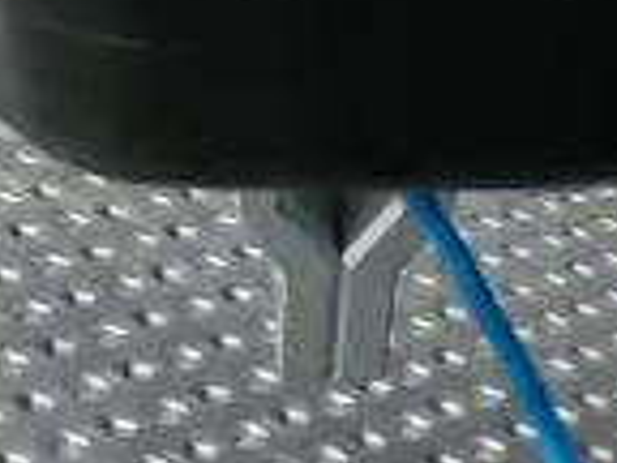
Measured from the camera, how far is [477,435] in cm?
33.7

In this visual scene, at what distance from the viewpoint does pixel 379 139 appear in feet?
0.294

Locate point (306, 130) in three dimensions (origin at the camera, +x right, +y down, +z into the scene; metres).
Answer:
(0.000, -0.007, 0.089)

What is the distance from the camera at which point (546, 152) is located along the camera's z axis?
0.092 m

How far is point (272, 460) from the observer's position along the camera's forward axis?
12.25 inches

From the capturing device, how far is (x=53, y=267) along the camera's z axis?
0.346 meters

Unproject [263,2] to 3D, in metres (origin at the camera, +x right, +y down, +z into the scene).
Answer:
(-0.003, -0.014, 0.081)

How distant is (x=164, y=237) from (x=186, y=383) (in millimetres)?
57

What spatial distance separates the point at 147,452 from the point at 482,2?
0.234 meters

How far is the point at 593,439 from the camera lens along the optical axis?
1.144 feet

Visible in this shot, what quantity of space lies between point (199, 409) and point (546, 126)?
9.30 inches

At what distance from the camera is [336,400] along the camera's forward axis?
33.5 cm

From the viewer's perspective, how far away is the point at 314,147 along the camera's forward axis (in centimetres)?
9.0
